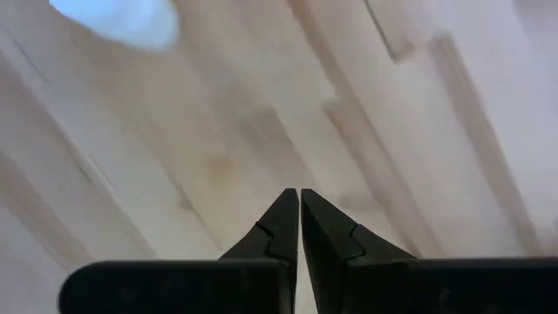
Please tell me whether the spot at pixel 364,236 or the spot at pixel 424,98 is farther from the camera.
The spot at pixel 424,98
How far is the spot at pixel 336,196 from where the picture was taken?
0.214 metres
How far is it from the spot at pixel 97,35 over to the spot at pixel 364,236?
0.207 metres
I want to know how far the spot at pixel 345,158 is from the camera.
0.208 metres
